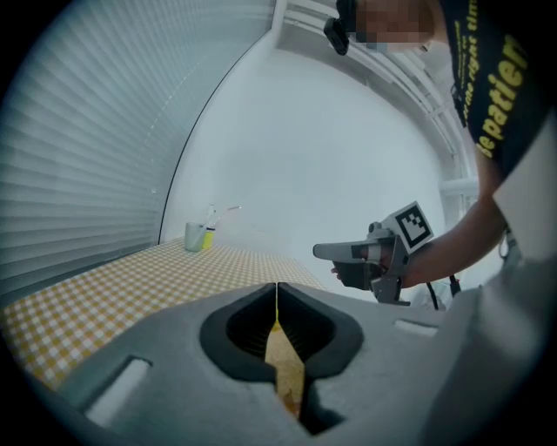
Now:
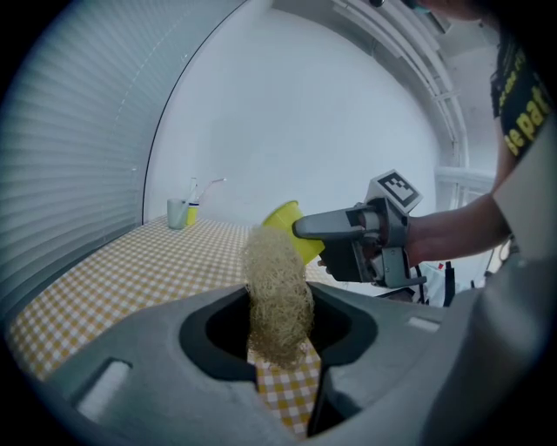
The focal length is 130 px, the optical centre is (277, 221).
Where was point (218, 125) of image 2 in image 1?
[236, 158]
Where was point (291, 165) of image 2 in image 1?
[303, 195]
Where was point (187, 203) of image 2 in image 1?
[204, 227]
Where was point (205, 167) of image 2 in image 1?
[223, 195]
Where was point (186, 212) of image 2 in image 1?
[203, 236]
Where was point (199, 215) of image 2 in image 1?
[215, 240]
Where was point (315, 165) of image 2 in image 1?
[325, 194]
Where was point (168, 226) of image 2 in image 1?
[184, 247]
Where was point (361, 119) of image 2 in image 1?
[365, 149]
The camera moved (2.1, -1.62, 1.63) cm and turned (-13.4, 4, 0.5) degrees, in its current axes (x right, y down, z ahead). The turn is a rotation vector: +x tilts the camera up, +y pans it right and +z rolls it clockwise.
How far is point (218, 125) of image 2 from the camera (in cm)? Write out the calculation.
Same point in image 1: (236, 158)
Lens distortion: too large to triangulate
Depth by eye ≈ 56.6 cm
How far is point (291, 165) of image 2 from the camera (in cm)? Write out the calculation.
Same point in image 1: (303, 195)
Lens distortion: small
With the camera's turn undone = (303, 195) rotated by (13.4, -4, -0.5) degrees = (295, 161)
Shift in x = 295 − 291 = 4 px, too small to triangulate
Depth by eye ≈ 71.1 cm
